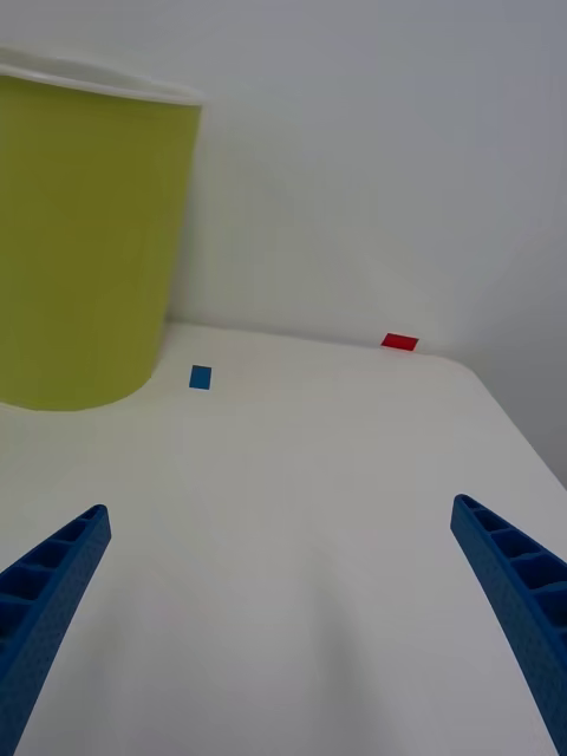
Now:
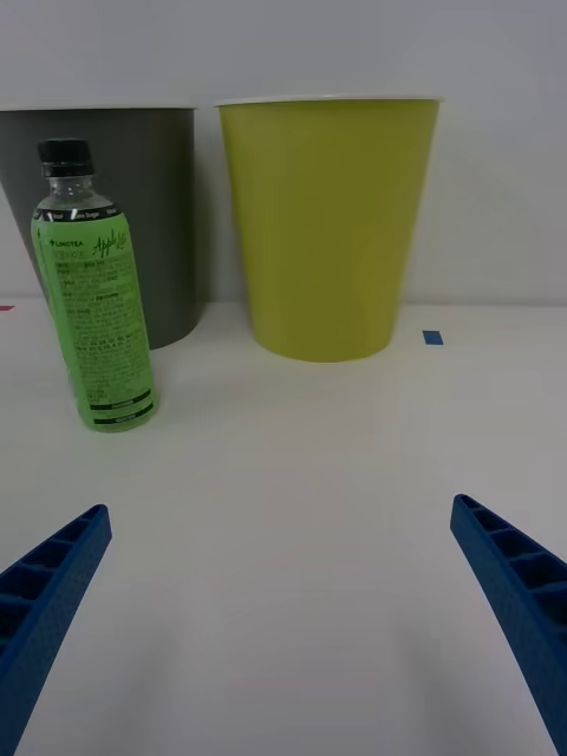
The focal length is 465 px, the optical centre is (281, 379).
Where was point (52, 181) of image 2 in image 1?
out of view
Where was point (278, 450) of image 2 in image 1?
out of view
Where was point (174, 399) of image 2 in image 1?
out of view
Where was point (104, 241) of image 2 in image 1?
out of view
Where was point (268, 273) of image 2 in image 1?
out of view
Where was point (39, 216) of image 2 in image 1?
out of view
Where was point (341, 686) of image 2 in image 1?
out of view
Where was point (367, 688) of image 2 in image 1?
out of view
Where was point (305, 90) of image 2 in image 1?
[50, 33]
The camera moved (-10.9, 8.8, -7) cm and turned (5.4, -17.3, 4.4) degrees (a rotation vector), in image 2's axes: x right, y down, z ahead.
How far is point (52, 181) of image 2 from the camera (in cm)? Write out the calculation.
Same point in image 1: out of view, so can't triangulate
Estimated depth ≈ 29.2 cm
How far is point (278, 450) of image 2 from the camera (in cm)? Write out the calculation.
Same point in image 1: out of view, so can't triangulate
Estimated depth ≈ 34.6 cm
